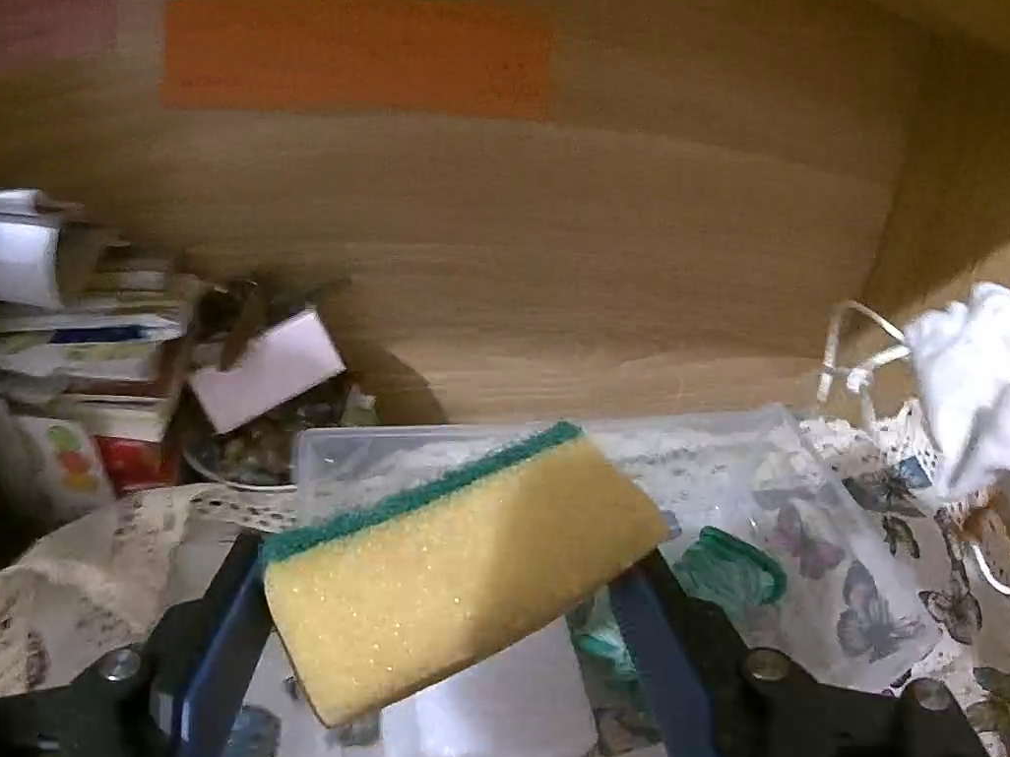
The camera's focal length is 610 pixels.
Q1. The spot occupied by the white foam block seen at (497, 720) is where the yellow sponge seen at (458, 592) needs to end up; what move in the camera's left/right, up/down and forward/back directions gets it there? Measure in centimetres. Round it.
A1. right by 2 centimeters / down by 9 centimeters / forward by 11 centimeters

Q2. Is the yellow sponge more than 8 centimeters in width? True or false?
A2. false

